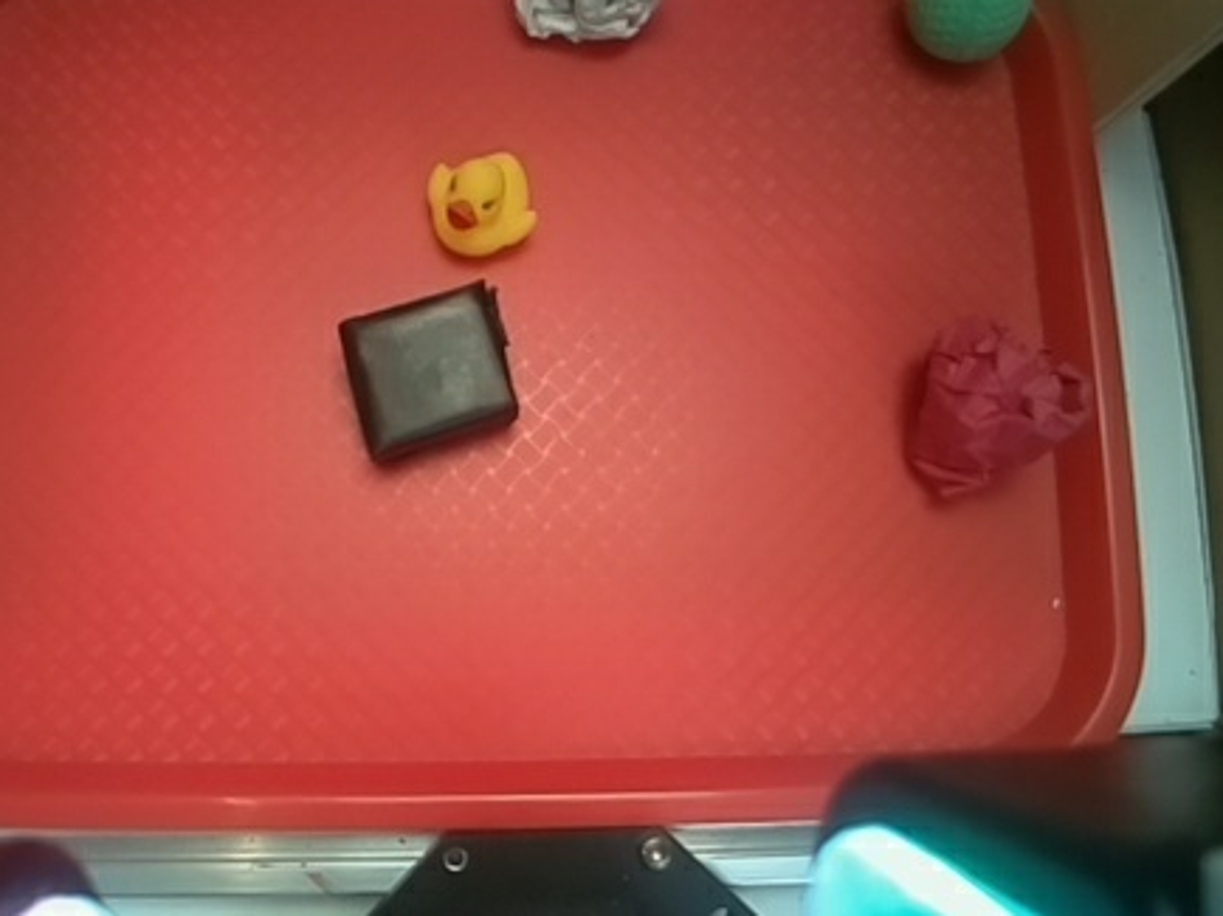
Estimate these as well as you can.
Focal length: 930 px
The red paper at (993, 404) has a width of 4.9 centimeters.
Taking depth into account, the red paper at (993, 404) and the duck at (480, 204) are 16.3 centimeters apart.
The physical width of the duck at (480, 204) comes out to 3.2 centimeters.
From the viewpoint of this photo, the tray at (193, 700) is 28.9 centimeters away.
